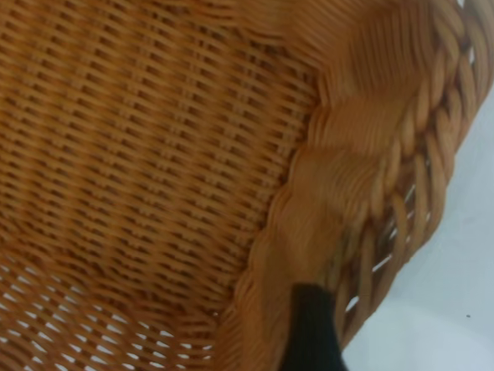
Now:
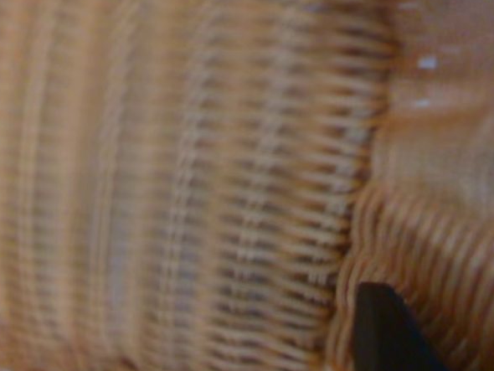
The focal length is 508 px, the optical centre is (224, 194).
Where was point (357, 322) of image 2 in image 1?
on the gripper
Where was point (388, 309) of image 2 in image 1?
on the gripper
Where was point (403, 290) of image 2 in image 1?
moved
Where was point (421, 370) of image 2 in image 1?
on the gripper
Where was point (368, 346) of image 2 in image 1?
on the gripper
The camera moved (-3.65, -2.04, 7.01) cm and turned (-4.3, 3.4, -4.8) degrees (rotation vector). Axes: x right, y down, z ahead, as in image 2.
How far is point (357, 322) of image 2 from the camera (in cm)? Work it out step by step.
Match in image 1: it moves with the camera, so can't triangulate
Depth: about 12.5 cm
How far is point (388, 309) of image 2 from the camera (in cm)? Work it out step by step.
Match in image 1: it moves with the camera, so can't triangulate
Depth: about 10.9 cm
